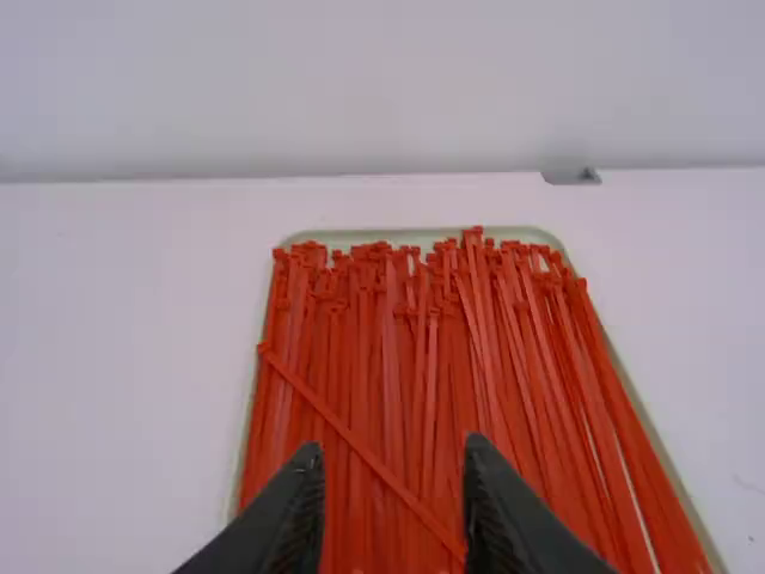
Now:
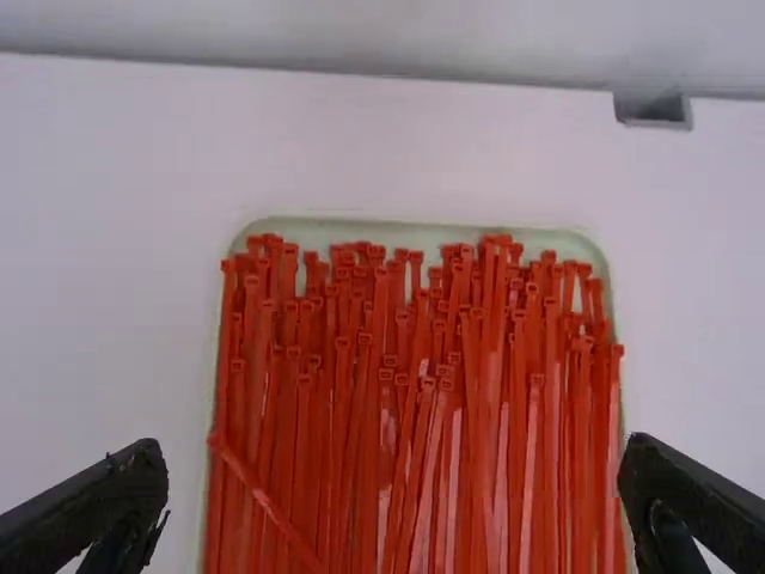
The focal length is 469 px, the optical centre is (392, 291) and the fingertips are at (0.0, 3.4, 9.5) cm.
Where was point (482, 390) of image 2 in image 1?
[478, 314]
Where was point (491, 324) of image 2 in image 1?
[478, 278]
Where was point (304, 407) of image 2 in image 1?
[334, 326]
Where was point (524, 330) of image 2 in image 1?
[504, 279]
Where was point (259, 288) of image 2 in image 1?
[300, 260]
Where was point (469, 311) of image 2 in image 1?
[459, 272]
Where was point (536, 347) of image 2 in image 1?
[516, 288]
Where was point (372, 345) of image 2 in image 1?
[386, 294]
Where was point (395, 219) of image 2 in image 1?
[396, 228]
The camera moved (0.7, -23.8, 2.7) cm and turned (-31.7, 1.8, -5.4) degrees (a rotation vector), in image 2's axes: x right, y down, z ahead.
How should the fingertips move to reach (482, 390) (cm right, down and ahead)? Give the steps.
In image 1: (478, 314)
Lens distortion: small
Corrected for the turn = (478, 314) rotated by (31.7, -1.8, 5.4) degrees = (484, 42)
Disparity in y = 42 − 390 = -348 px
Pixels from centre = 42 − 291 = -249 px
Depth = (focal length × move down − pixels from centre × move ahead) ÷ disparity = (469 × (-23.8) − (-249) × 2.7) ÷ (-348) = (-11162.2 − (-672.3)) ÷ (-348) = -10489.9 ÷ (-348) = 30.1 cm
Right of the camera = (x − centre x) × depth ÷ focal length = (482 − 392) × 30.1 ÷ 469 = 5.8 cm
Down from the camera = (y − centre y) × depth ÷ focal length = (390 − 291) × 30.1 ÷ 469 = 6.4 cm
Offset = (right, down, depth) − fingertips = (5.8, 6.4, 30.1) − (0.0, 3.4, 9.5) = (5.8, 3.0, 20.6) cm
Would the fingertips close on that exact spot? no
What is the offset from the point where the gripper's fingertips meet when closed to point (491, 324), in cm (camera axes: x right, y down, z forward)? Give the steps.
In image 1: (478, 278)
Lens distortion: small
Corrected for the turn = (478, 278) rotated by (31.7, -1.8, 5.4) degrees = (492, -5)
Disparity in y = -5 − 324 = -329 px
Pixels from centre = -5 − 291 = -296 px
Depth = (focal length × move down − pixels from centre × move ahead) ÷ disparity = (469 × (-23.8) − (-296) × 2.7) ÷ (-329) = (-11162.2 − (-799.2)) ÷ (-329) = -10363 ÷ (-329) = 31.5 cm
Right of the camera = (x − centre x) × depth ÷ focal length = (491 − 392) × 31.5 ÷ 469 = 6.6 cm
Down from the camera = (y − centre y) × depth ÷ focal length = (324 − 291) × 31.5 ÷ 469 = 2.2 cm
Offset = (right, down, depth) − fingertips = (6.6, 2.2, 31.5) − (0.0, 3.4, 9.5) = (6.6, -1.2, 22.0) cm
Would the fingertips close on that exact spot? no
